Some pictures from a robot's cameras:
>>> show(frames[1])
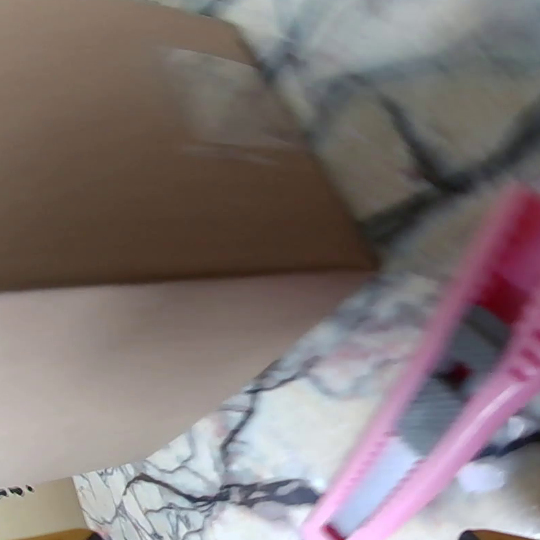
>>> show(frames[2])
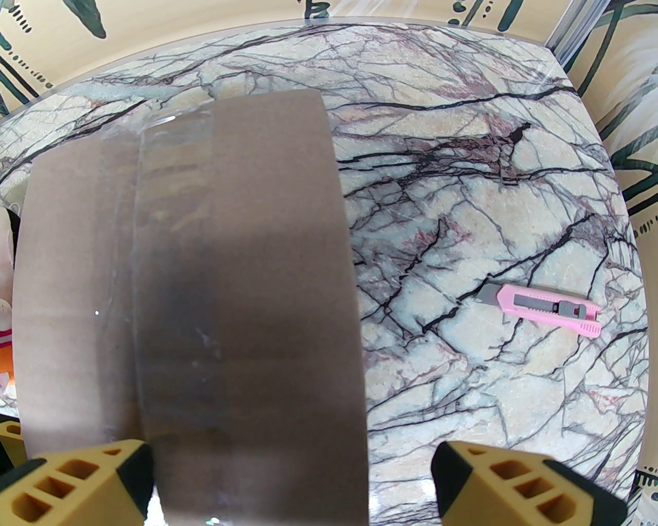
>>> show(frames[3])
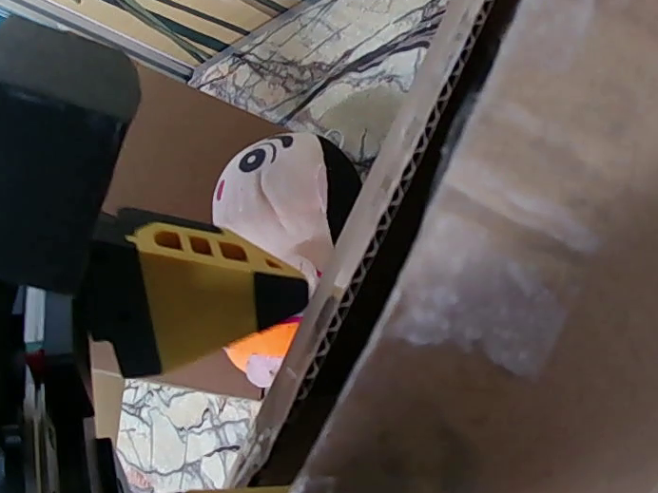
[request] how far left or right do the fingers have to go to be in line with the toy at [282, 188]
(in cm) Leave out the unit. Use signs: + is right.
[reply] -6.9
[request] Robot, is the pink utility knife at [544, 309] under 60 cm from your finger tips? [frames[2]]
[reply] Yes
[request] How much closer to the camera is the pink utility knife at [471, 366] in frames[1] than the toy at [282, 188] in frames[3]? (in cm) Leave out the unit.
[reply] 31.8
